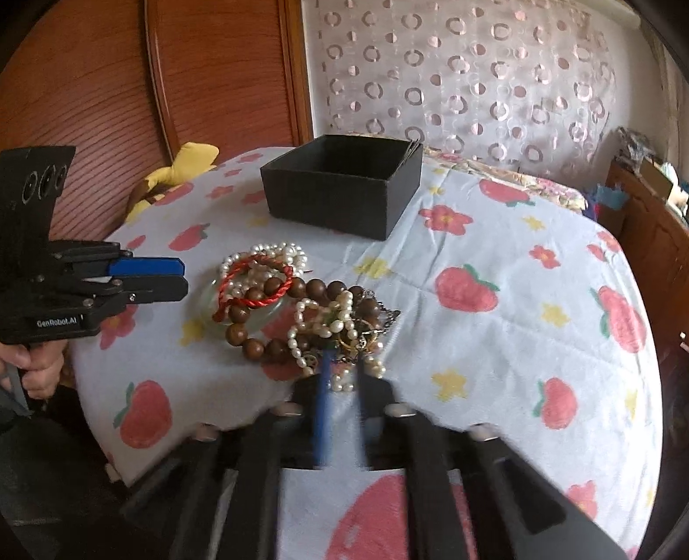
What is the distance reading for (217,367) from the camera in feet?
0.488

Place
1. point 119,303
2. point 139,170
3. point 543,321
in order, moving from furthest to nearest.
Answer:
point 139,170 → point 543,321 → point 119,303

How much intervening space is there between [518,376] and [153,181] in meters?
0.831

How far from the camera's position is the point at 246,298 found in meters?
0.157

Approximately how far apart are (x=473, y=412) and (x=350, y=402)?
0.067 m

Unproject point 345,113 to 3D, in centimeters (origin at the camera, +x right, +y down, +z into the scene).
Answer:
(0.8, -141.8, 198.1)

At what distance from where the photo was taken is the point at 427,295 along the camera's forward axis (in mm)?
183

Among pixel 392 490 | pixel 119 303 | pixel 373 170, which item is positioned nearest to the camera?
pixel 392 490

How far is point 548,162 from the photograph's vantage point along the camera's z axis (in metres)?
1.431

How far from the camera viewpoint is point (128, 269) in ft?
0.475

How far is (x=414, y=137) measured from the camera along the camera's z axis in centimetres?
188.3

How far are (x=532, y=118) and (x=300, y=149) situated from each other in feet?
6.522

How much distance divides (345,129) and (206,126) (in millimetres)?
1558

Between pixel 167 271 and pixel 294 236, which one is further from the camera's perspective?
pixel 294 236

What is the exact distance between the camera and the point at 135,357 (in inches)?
5.99

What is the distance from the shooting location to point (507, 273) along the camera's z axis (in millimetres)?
195

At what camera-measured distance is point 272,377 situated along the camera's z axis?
0.144m

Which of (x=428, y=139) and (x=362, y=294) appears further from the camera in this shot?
(x=428, y=139)

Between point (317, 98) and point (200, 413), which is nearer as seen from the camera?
point (200, 413)

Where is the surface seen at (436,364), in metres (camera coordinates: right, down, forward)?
(0.053, 0.048, 0.143)

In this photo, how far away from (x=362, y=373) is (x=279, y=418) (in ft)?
0.126

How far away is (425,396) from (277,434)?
9.0cm

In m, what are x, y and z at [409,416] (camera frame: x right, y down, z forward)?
(0.020, 0.042, 0.074)
